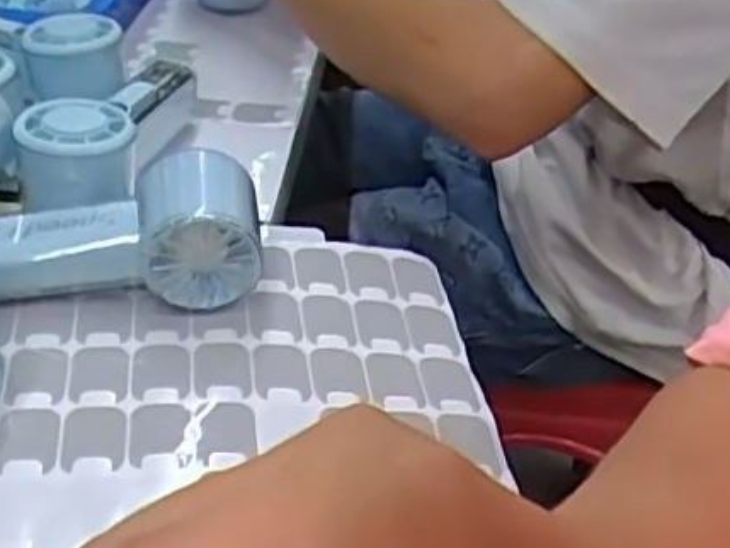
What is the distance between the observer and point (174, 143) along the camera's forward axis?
0.590m

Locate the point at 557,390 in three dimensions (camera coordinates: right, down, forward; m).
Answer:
(0.166, 0.101, 0.833)

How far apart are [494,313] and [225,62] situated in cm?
28.9

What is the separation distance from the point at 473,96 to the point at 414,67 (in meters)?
0.033

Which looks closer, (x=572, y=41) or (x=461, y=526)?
(x=461, y=526)

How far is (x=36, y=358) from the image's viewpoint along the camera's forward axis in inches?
16.00

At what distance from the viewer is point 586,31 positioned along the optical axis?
454 millimetres

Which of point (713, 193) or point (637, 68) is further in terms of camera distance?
point (713, 193)

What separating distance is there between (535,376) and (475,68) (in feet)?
1.302

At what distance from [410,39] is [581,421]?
48.0 centimetres

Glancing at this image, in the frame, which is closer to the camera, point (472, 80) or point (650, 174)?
point (472, 80)

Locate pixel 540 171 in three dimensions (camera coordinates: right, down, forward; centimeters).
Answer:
(13.6, -8.0, 75.5)

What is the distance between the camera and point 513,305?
0.756 m

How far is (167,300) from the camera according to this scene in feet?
1.414

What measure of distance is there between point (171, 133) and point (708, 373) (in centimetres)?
35.4

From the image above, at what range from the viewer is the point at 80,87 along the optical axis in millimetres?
537

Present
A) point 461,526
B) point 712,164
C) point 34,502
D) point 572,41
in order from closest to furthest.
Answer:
point 461,526, point 34,502, point 572,41, point 712,164

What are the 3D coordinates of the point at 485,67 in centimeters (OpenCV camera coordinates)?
(5.9, -10.2, 47.7)

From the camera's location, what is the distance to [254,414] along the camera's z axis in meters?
0.397

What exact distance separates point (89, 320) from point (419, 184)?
0.437 metres

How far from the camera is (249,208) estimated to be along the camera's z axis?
1.463ft

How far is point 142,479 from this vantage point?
35.7cm

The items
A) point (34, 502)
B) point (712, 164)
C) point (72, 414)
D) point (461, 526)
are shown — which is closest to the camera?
point (461, 526)
